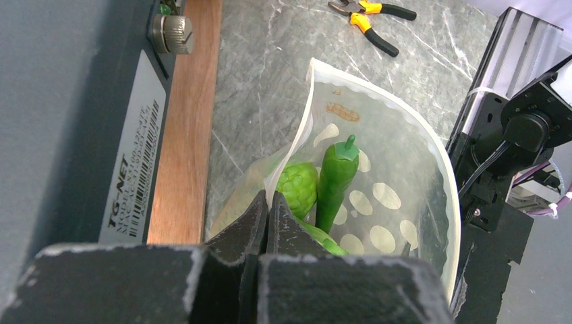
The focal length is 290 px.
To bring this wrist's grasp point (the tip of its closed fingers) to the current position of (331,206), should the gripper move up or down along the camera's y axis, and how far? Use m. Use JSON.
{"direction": "down", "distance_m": 0.025}

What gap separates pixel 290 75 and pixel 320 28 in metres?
0.101

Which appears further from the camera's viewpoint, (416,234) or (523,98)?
(523,98)

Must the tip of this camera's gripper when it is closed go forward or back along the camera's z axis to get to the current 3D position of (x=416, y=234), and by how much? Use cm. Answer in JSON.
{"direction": "forward", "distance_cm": 5.6}

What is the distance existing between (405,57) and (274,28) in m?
0.207

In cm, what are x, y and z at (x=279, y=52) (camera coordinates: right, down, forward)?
(-0.8, -16.5, 43.4)

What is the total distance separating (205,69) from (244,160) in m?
0.140

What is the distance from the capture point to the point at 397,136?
189mm

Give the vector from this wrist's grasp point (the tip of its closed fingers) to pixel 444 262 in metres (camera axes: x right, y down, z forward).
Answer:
(0.101, 0.041, 0.022)

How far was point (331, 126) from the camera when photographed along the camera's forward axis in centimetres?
21.6

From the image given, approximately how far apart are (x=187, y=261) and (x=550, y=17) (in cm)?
68.3

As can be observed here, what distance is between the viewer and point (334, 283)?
0.104 feet

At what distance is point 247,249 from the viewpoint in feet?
0.254

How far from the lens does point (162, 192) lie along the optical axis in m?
0.345

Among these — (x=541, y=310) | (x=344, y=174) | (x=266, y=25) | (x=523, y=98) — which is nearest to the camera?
(x=344, y=174)

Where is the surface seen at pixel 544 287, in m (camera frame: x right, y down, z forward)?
(0.313, 0.150, 0.348)

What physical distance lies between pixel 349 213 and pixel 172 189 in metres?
0.208

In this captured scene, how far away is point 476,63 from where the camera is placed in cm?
45.2

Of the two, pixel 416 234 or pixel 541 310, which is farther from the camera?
pixel 541 310

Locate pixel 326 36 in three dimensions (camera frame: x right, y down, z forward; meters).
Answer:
(0.064, -0.198, 0.450)

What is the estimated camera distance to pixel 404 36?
460mm

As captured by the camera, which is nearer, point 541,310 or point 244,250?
point 244,250

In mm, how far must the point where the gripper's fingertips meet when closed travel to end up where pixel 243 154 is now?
238

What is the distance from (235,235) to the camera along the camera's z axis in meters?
0.088

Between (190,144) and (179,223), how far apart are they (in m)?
0.098

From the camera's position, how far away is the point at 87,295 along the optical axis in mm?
31

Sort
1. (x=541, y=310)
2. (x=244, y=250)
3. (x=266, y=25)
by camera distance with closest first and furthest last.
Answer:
(x=244, y=250), (x=541, y=310), (x=266, y=25)
